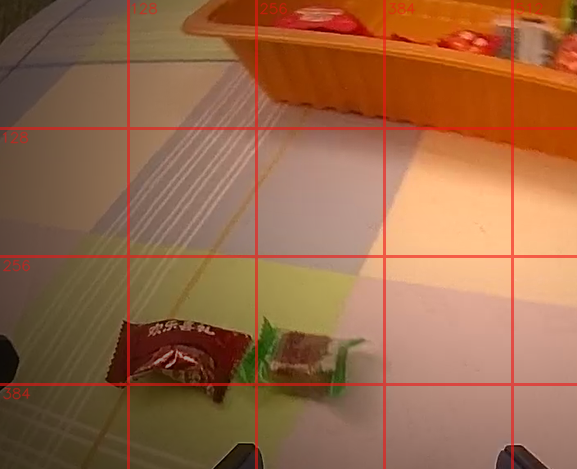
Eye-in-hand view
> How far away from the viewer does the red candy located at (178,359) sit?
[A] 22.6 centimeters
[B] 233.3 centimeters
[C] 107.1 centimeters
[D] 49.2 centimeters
A
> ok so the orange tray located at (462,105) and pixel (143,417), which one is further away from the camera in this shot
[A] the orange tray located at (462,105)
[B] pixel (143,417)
A
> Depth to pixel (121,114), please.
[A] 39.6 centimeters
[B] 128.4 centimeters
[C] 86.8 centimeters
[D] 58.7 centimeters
A
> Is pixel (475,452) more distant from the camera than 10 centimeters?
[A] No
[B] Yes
B
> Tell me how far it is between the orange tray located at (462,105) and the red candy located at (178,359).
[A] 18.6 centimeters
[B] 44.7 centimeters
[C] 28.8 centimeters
A
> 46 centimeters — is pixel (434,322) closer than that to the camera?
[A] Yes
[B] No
A
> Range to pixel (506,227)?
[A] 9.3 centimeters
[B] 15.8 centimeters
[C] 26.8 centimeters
C
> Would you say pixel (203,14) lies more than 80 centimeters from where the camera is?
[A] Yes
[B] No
B
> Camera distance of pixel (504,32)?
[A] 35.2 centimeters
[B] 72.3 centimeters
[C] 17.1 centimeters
A
